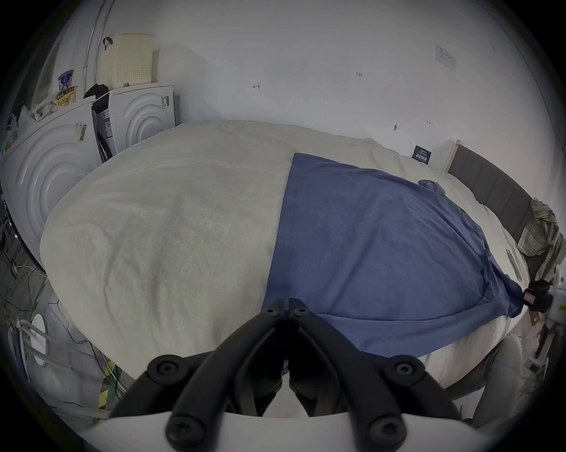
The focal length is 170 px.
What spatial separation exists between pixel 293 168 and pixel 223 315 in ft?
1.058

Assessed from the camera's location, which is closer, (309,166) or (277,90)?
(309,166)

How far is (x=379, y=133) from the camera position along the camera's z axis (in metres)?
0.921

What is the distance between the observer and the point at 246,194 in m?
0.276

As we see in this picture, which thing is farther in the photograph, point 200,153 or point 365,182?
point 200,153

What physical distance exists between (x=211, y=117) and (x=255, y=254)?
1.267 meters

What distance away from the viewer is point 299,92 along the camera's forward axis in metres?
0.844

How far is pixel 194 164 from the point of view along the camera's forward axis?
0.348 metres

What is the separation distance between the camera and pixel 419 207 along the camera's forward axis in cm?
31.7

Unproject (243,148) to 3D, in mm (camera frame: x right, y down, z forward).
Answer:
(-114, -225, 443)

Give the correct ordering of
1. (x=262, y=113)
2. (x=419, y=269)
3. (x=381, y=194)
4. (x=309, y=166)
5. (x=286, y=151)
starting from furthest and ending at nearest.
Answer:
(x=262, y=113) > (x=286, y=151) > (x=309, y=166) > (x=381, y=194) > (x=419, y=269)

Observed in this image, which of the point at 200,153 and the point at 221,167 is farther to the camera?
the point at 200,153

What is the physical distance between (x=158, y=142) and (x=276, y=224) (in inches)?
26.17

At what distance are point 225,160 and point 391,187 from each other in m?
0.412

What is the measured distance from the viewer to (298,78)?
30.74 inches

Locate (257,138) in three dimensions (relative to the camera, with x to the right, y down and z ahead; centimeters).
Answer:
(-9.1, -30.5, 52.7)

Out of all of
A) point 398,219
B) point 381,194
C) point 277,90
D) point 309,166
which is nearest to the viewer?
point 398,219

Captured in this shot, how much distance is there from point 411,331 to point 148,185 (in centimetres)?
49.9

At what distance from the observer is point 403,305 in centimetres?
15.5

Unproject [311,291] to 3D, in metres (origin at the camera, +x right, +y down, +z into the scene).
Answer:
(0.028, 0.066, 0.161)

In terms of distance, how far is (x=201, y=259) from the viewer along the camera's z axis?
0.581ft

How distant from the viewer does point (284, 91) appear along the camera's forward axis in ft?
2.786

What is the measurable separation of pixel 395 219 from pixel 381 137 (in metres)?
1.027
